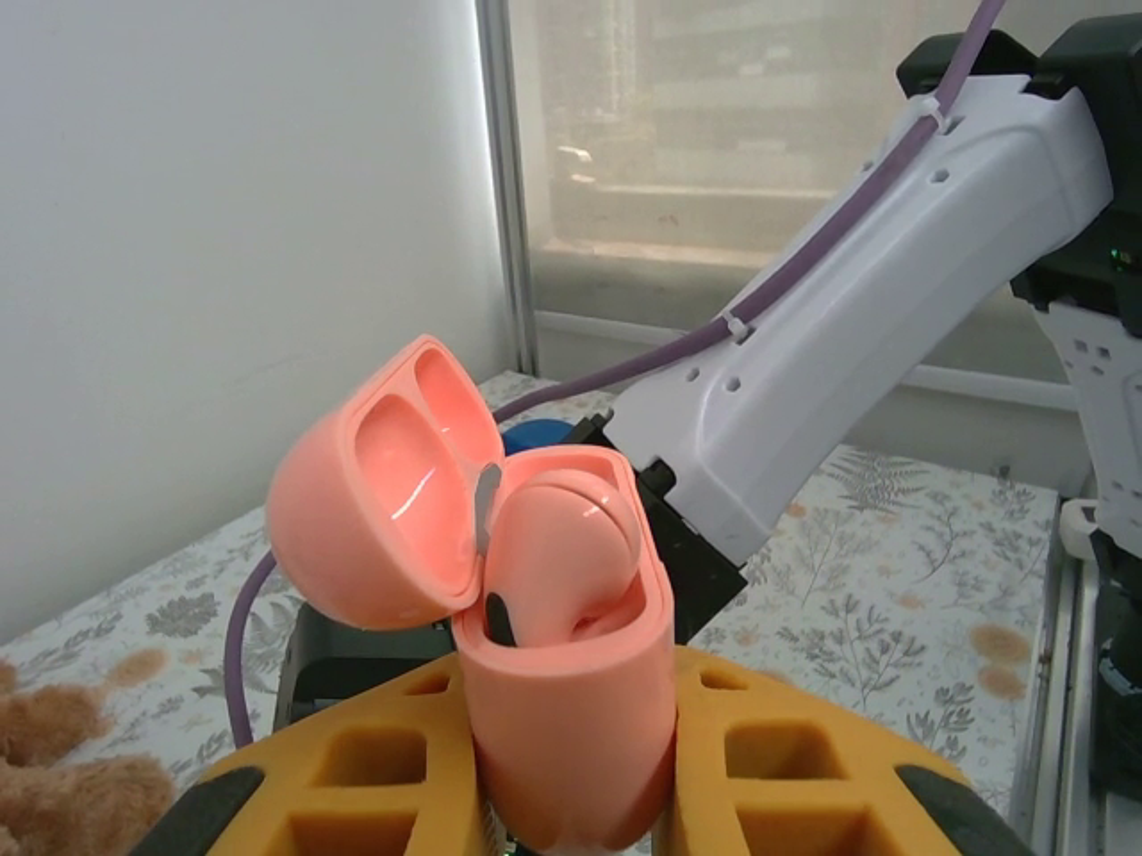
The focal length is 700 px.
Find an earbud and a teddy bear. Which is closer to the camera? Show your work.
Earbud: pixel (564, 544), depth ≈ 6.3 cm
Teddy bear: pixel (68, 810), depth ≈ 37.1 cm
Comparison: 6.3 < 37.1
Answer: earbud
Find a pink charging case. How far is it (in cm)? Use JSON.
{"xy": [370, 509], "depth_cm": 5.6}
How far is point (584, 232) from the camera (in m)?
1.008
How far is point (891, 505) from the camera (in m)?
0.678
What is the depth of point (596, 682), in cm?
5.8
